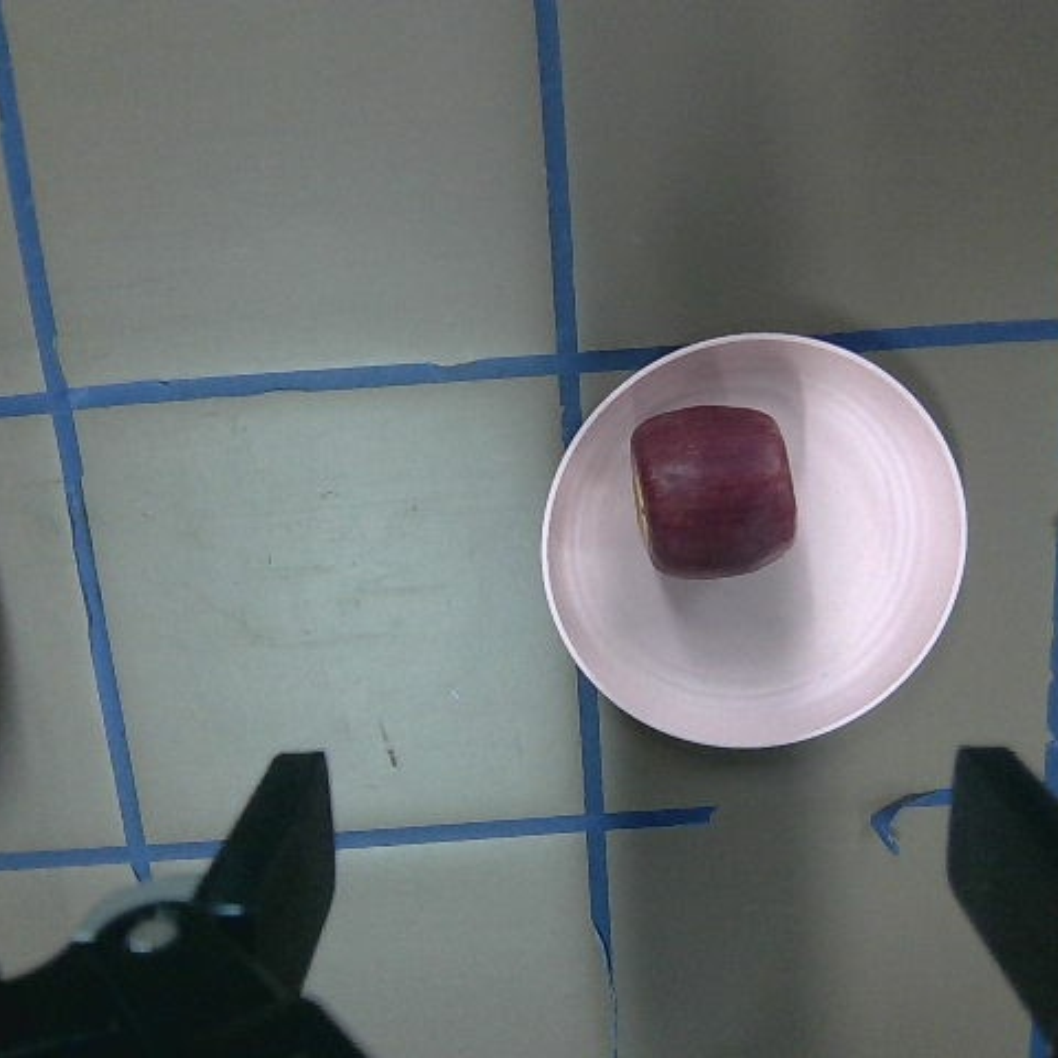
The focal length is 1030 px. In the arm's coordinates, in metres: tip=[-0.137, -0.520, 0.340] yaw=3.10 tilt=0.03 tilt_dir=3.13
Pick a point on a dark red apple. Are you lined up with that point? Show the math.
Dark red apple: at (715, 501)
Where the gripper would land: (581, 468)
Offset right in the image ≈ 0.051 m
Offset up in the image ≈ -0.006 m
Image right, in the arm's axes = (cos(yaw), sin(yaw)) = (cos(3.10), sin(3.10)) = (-0.999, 0.042)
Image up, in the arm's axes = (-sin(yaw), cos(yaw)) = (-0.042, -0.999)
Move = offset right × image right + offset up × image up = 0.051 × (-0.999, 0.042) + (-0.006) × (-0.042, -0.999) = (-0.051, 0.008) m
Goal = tip + move = (-0.137, -0.520) + (-0.051, 0.008) = (-0.188, -0.512) m
Distance to move = √((-0.051)² + 0.008²) = 0.052 m
Lined up (within 0.02 m)? 0.052 ≥ 0.02, so no
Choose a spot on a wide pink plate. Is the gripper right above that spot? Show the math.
Wide pink plate: at (774, 655)
Where the gripper would land: (581, 468)
Offset right in the image ≈ 0.094 m
Offset up in the image ≈ -0.098 m
Image right, in the arm's axes = (cos(yaw), sin(yaw)) = (cos(3.10), sin(3.10)) = (-0.999, 0.042)
Image up, in the arm's axes = (-sin(yaw), cos(yaw)) = (-0.042, -0.999)
Move = offset right × image right + offset up × image up = 0.094 × (-0.999, 0.042) + (-0.098) × (-0.042, -0.999) = (-0.090, 0.102) m
Goal = tip + move = (-0.137, -0.520) + (-0.090, 0.102) = (-0.227, -0.418) m
Distance to move = √((-0.090)² + 0.102²) = 0.136 m
Lined up (within 0.02 m)? 0.136 ≥ 0.02, so no
